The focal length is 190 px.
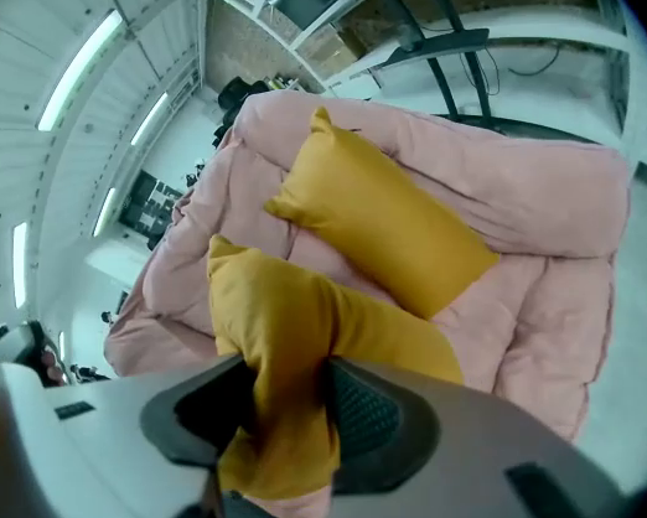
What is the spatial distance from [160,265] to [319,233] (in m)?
0.267

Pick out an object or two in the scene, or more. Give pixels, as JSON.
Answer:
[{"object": "sofa", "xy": [548, 197]}]

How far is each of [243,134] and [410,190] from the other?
13.03 inches

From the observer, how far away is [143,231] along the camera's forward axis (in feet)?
12.341

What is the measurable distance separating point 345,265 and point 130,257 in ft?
18.180

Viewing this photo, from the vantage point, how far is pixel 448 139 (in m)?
0.247

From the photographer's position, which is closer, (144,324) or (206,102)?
(144,324)

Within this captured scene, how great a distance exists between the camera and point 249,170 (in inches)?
12.27

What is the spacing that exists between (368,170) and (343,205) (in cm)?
5.3

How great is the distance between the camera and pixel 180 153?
3.553m

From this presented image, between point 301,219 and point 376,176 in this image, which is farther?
point 301,219

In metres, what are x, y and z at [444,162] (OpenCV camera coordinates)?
(0.192, -0.148, 0.259)

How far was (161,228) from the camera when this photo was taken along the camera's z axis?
13.090ft

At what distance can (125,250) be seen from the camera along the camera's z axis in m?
3.155

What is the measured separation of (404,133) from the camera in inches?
10.61

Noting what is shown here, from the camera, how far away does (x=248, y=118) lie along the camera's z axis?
313 mm

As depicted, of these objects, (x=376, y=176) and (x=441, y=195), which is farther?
(x=441, y=195)

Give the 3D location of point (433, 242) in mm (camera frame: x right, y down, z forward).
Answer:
(148, -23, 241)
